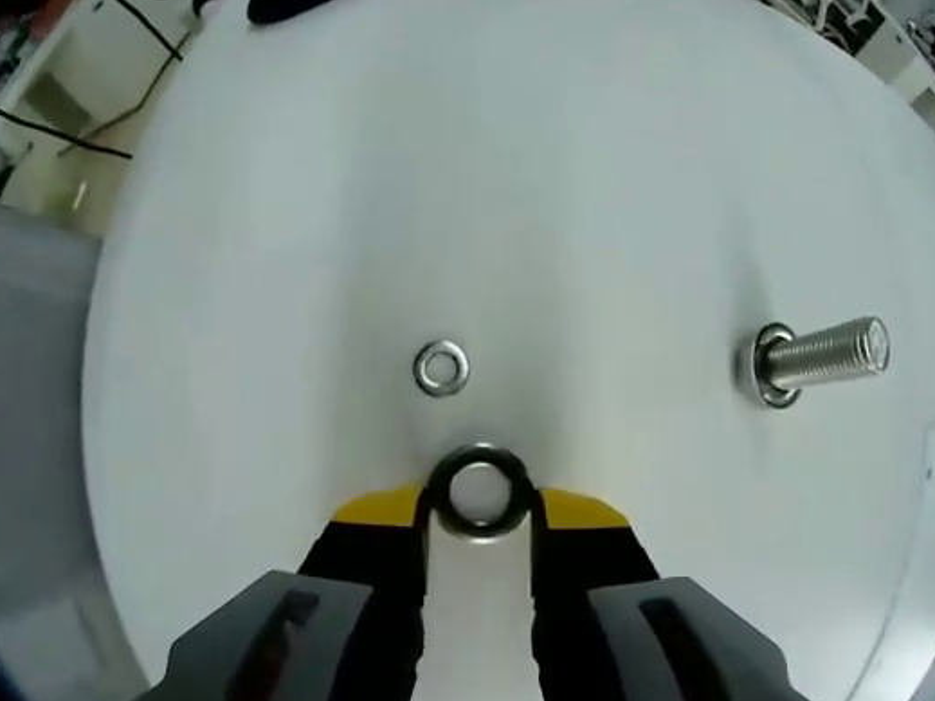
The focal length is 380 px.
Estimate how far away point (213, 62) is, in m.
0.178
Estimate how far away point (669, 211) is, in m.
0.142
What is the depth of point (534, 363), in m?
0.131
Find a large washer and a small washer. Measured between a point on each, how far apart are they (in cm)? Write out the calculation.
Large washer: pixel (478, 487), depth ≈ 12.2 cm
Small washer: pixel (440, 364), depth ≈ 13.1 cm
Difference across the image ≈ 4.3 cm
Depth difference = 13.1 - 12.2 = 0.9 cm
Straight-line distance = sqrt(difference across the image^2 + depth difference^2) = sqrt(4.3^2 + 0.9^2) = 4.4 cm
